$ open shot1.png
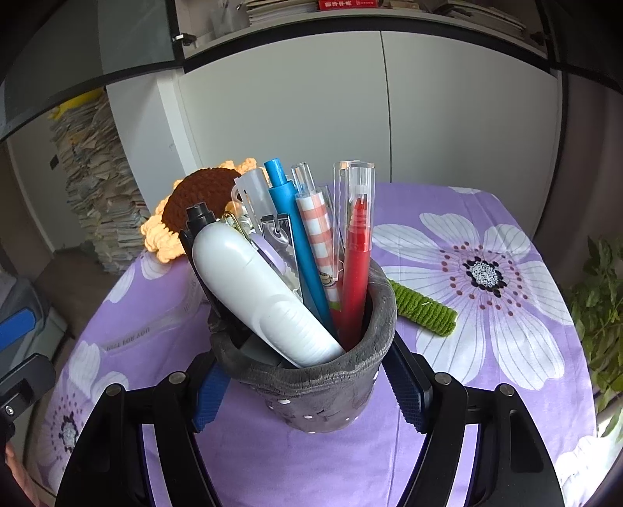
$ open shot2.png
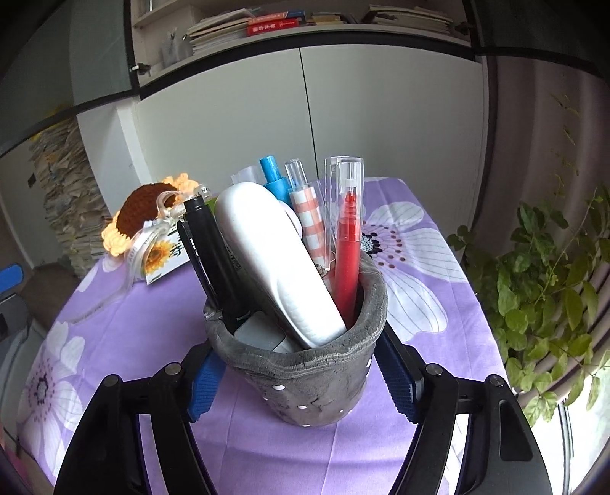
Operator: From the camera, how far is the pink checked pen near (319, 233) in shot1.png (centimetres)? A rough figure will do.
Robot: 9 centimeters
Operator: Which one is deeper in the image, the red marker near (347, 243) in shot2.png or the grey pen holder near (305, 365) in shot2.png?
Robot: the red marker
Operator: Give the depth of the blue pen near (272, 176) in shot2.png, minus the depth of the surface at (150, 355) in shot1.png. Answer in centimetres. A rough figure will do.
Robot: -10 centimeters
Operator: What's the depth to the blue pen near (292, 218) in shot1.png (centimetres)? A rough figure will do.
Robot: 9 centimeters
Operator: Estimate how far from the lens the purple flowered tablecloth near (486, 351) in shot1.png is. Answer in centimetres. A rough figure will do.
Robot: 14 centimeters
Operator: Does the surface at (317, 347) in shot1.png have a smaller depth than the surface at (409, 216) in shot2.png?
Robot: yes
